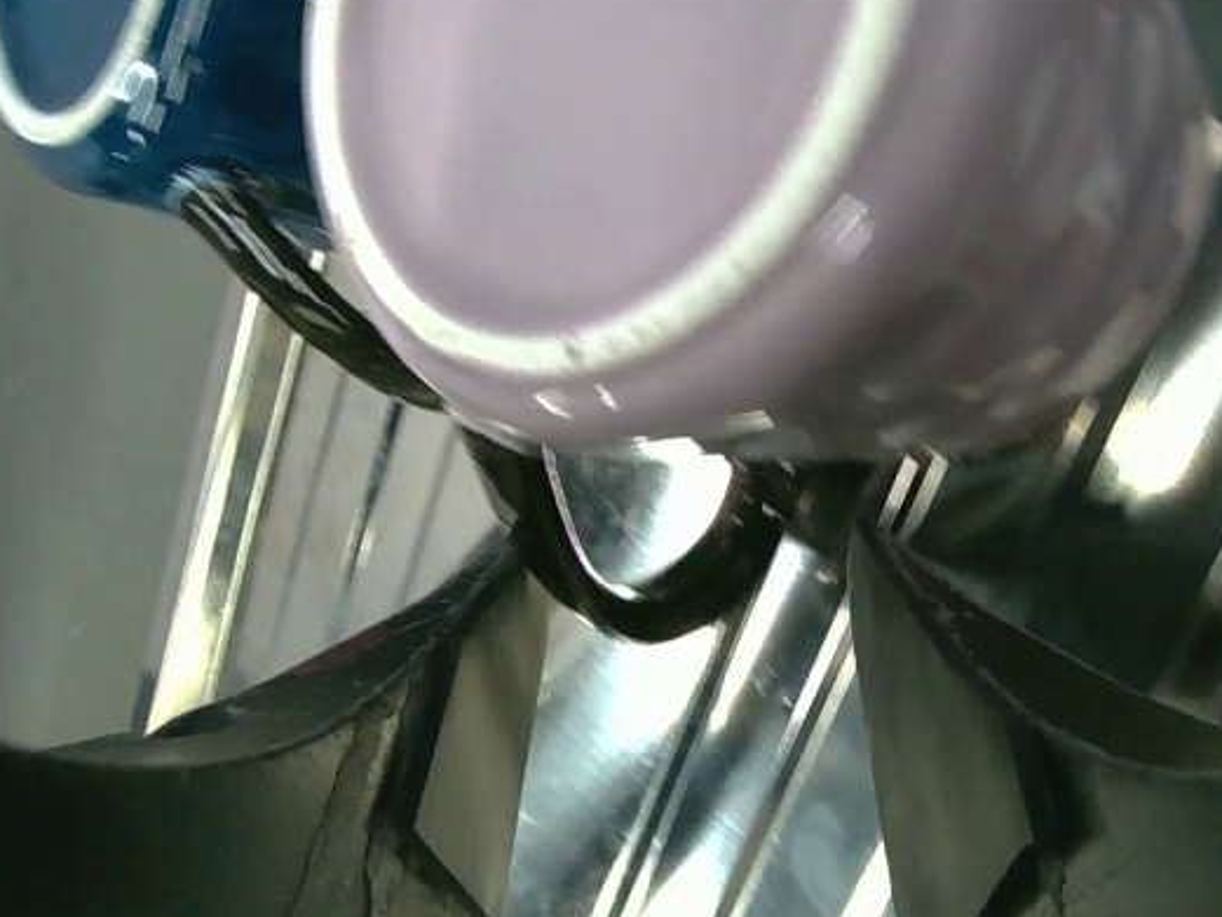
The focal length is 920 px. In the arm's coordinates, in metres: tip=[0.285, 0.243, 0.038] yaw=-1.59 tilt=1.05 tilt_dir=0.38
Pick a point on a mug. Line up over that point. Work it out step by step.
Mug: pixel (815, 155)
Spot straight below the gripper: (708, 546)
Gap right in the picture ≈ 0.054 m
Gap up in the picture ≈ 0.036 m
Picture right, in the arm's axes = (cos(yaw), sin(yaw)) = (cos(-1.59), sin(-1.59)) = (-0.019, -1.000)
Picture up, in the arm's axes = (-sin(yaw), cos(yaw)) = (1.000, -0.019)
Move = gap right · picture right + gap up · picture up = 0.054 · (-0.019, -1.000) + 0.036 · (1.000, -0.019) = (0.035, -0.055) m
New position = tip + move = (0.285, 0.243) + (0.035, -0.055) = (0.320, 0.188) m
Distance to move = √(0.035² + (-0.055)²) = 0.065 m
Lined up to begin with (within 0.02 m)? 0.065 ≥ 0.02, so no
